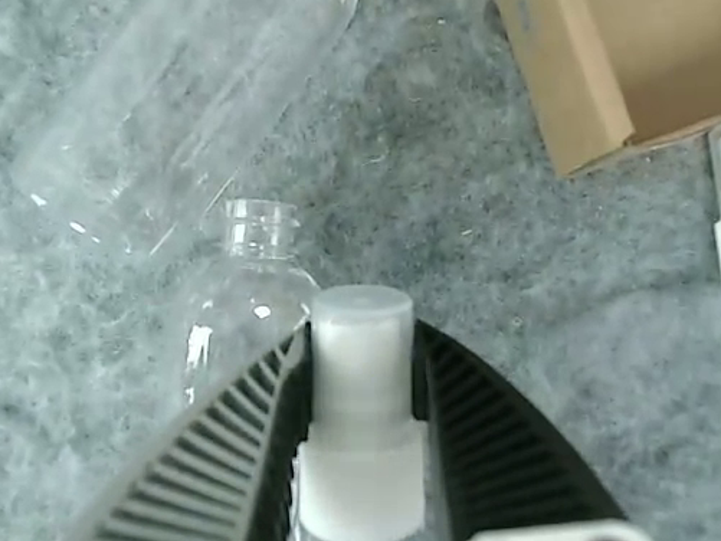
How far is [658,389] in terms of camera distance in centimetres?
16.4

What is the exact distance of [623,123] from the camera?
0.396 ft

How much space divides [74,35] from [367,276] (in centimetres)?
10.4

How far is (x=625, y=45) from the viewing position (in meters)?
0.165

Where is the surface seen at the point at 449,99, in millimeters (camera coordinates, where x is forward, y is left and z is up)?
(169, -23, 45)

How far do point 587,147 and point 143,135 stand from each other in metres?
0.117

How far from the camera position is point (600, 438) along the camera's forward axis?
166mm

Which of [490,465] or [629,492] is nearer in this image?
[490,465]

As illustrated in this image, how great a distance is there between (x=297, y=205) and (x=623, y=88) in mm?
90

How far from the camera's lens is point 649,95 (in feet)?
0.539

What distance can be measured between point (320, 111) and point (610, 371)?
10.3 cm

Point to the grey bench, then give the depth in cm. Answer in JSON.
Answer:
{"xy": [410, 184], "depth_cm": 17.1}

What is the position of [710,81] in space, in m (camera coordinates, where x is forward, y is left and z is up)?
(0.162, -0.089, 0.048)

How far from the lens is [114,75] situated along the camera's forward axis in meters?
0.181

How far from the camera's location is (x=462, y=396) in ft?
0.365

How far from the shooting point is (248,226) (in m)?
0.177

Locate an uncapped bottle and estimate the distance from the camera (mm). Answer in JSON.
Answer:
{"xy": [248, 291], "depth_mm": 177}

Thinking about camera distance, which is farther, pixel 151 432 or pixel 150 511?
pixel 151 432
